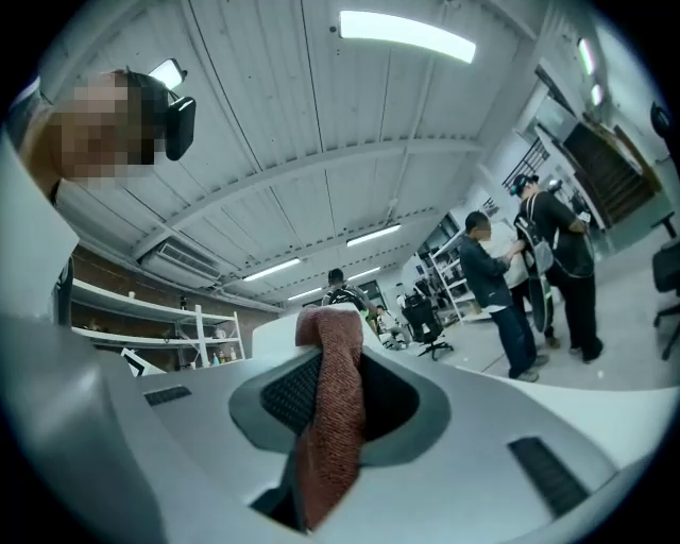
How far from the camera would you say the point at 391,304 is?
a. 1203 centimeters
b. 339 centimeters
c. 517 centimeters
d. 789 centimeters
c.
How far from the camera would you say the point at 368,184 is?
a. 69 centimeters
b. 127 centimeters
c. 439 centimeters
d. 236 centimeters
d.
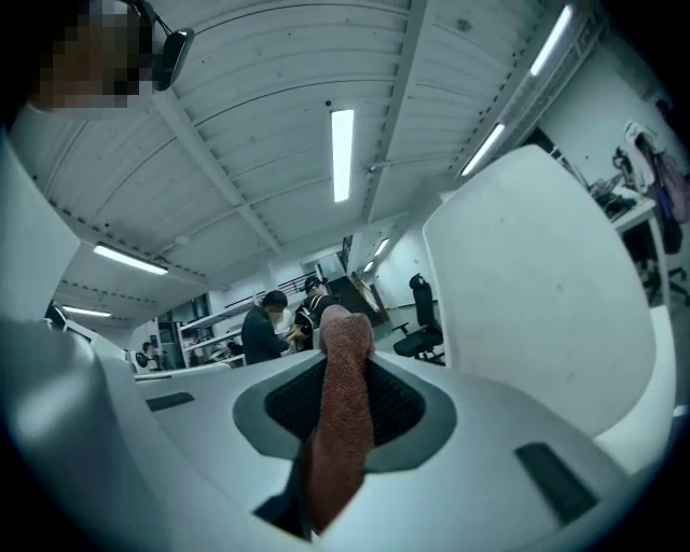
How far from the camera would you say the point at 279,219 is?
a. 127 centimeters
b. 61 centimeters
c. 546 centimeters
d. 263 centimeters
d.
How far from the camera would you say the point at 378,164 is?
a. 193 centimeters
b. 299 centimeters
a.
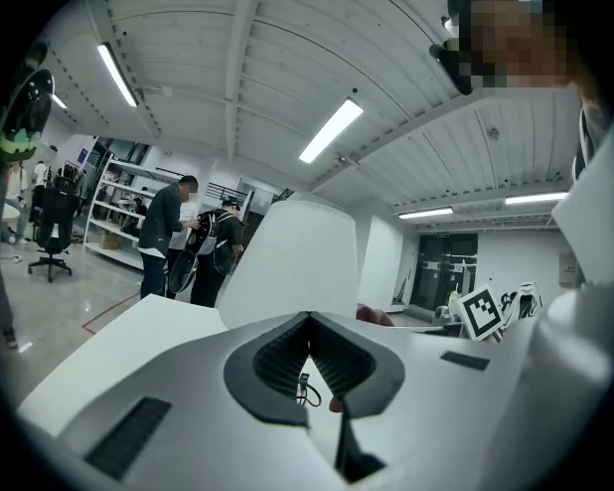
How far from the camera would you say the point at 309,299 is?
a. 9 centimeters
b. 5 centimeters
c. 3 centimeters
d. 16 centimeters
d.
How far from the camera would you say the shade near 299,255 is?
a. 10 centimeters
b. 17 centimeters
b.
